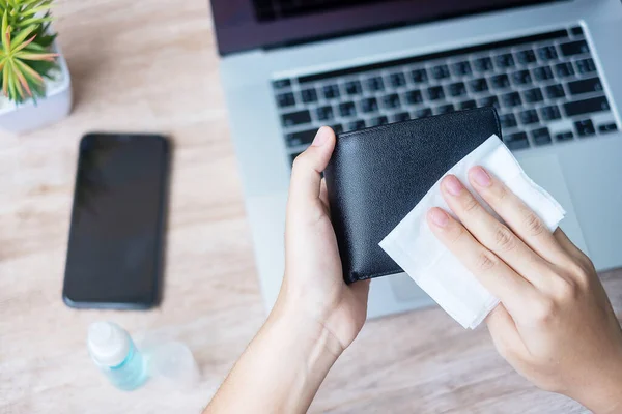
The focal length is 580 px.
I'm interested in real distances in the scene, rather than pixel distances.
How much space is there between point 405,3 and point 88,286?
48cm

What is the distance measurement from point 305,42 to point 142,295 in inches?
13.4

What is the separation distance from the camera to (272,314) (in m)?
0.57

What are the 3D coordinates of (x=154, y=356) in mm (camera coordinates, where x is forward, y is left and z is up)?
(602, 163, -156)

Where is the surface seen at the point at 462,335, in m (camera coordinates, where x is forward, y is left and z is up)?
(0.62, -0.16, -0.14)

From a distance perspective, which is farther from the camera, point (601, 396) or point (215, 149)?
point (215, 149)

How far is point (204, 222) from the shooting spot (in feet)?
2.13

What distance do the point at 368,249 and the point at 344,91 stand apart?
234mm

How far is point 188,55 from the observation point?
709 mm

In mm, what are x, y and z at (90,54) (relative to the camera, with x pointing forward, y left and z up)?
(702, 268, 186)

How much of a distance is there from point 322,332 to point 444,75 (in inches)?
12.9

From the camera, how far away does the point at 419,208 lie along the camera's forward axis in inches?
19.4

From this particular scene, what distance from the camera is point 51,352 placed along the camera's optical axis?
0.60 meters

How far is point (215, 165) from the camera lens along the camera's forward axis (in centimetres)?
67

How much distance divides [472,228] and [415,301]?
0.49 ft

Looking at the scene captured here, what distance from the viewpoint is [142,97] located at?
0.69 metres

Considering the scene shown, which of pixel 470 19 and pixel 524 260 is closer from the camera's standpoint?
pixel 524 260

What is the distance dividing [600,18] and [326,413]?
561mm

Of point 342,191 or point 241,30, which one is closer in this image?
point 342,191

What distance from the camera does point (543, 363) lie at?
52cm

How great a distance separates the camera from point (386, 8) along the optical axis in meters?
0.68
